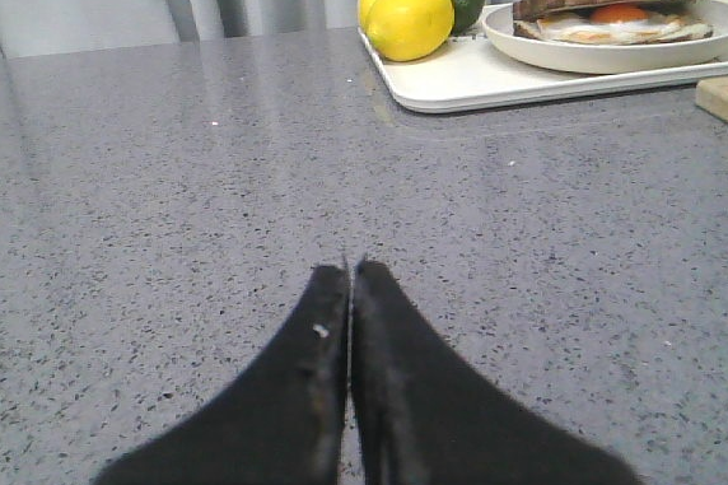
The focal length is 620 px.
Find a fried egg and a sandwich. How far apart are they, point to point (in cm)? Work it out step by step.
Fried egg: pixel (612, 24), depth ≈ 48.2 cm
Sandwich: pixel (640, 9), depth ≈ 49.5 cm
Difference across the image ≈ 3.1 cm
Depth difference = 49.5 - 48.2 = 1.3 cm
Straight-line distance = √(difference across the image² + depth difference²) = √(3.1² + 1.3²) = 3.4 cm
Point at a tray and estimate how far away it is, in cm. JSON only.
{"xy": [467, 75], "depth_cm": 48.9}
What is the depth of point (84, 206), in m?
0.343
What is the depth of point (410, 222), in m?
0.298
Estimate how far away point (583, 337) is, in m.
0.217
